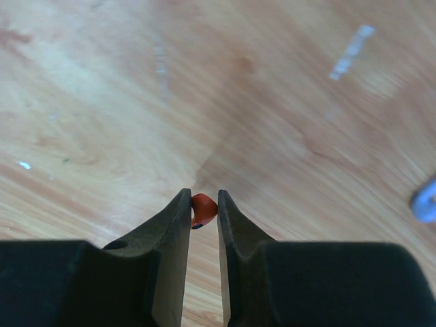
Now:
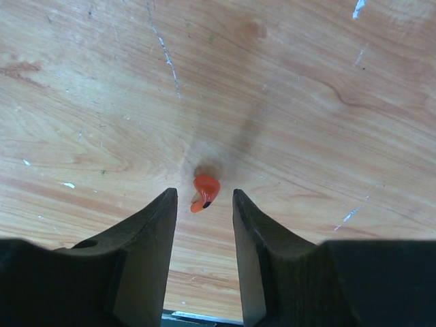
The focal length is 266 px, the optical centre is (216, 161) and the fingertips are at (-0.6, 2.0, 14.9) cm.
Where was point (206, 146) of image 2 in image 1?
[176, 160]
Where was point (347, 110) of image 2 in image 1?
[312, 157]
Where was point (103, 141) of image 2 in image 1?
[74, 129]
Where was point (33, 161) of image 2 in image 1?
out of view
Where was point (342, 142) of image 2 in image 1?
[302, 186]
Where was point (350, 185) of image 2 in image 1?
[302, 228]
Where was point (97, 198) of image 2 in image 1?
[50, 185]
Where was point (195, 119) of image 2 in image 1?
[172, 131]
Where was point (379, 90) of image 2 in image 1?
[342, 146]
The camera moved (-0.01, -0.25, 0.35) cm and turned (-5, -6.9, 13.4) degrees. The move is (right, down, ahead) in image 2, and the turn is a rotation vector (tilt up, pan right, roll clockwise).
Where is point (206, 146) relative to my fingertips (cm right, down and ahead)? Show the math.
Same point in image 1: (176, 160)
Lens distortion: small
Corrected for the turn = (176, 160) rotated by (5, 6.9, -13.4) degrees = (206, 143)
Shift in y = 143 - 146 = -3 px, too small to triangulate
Depth by eye: about 15.2 cm
Right of the camera = (x - centre x) * depth / focal length = (206 - 216) * 15.2 / 266 = -0.6 cm
Down from the camera = (y - centre y) * depth / focal length = (146 - 161) * 15.2 / 266 = -0.9 cm
Offset = (right, down, depth) - fingertips = (-0.6, -0.9, 15.2) - (-0.6, 2.0, 14.9) = (0.0, -2.9, 0.3) cm
Between the fingers? no
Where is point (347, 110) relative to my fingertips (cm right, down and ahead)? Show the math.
Same point in image 1: (312, 157)
Lens distortion: small
Corrected for the turn = (312, 157) rotated by (5, 6.9, -13.4) degrees = (344, 106)
Shift in y = 106 - 110 = -4 px, too small to triangulate
Depth by eye: about 14.1 cm
Right of the camera = (x - centre x) * depth / focal length = (347 - 216) * 14.1 / 266 = 6.9 cm
Down from the camera = (y - centre y) * depth / focal length = (110 - 161) * 14.1 / 266 = -2.7 cm
Offset = (right, down, depth) - fingertips = (6.9, -2.7, 14.1) - (-0.6, 2.0, 14.9) = (7.5, -4.7, -0.8) cm
Between the fingers? no
